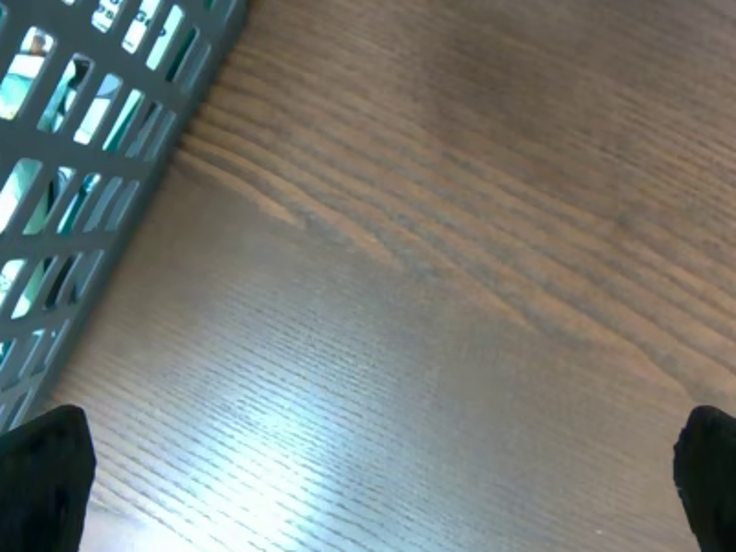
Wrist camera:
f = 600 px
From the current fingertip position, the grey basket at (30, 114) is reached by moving 11.0 cm to the left, 2.4 cm up and 10.8 cm forward.
